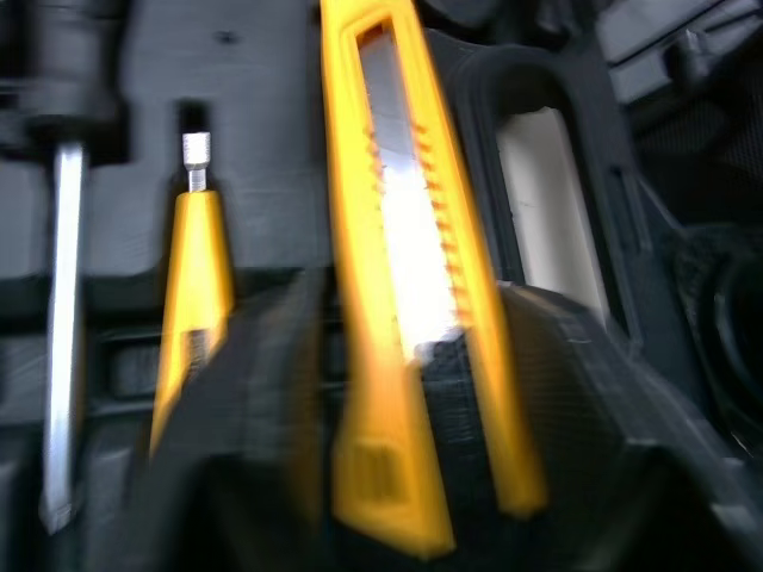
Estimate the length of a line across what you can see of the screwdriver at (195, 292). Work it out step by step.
Real size ≈ 1.4 cm
Edges: (167, 289), (232, 296)
Size in pixels = sqrt((232 - 167)^2 + (296 - 289)^2) = 65 px
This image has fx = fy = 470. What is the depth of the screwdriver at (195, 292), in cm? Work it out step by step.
Distance from the camera = focal length * real size / size in pixels = 470 * 1.4 / 65 = 10.1 cm
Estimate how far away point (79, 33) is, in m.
0.11
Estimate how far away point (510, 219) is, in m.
0.12
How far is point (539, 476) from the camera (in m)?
0.08
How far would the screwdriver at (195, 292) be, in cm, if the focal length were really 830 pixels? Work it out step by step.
Distance from the camera = focal length * real size / size in pixels = 830 * 1.4 / 65 = 17.9 cm
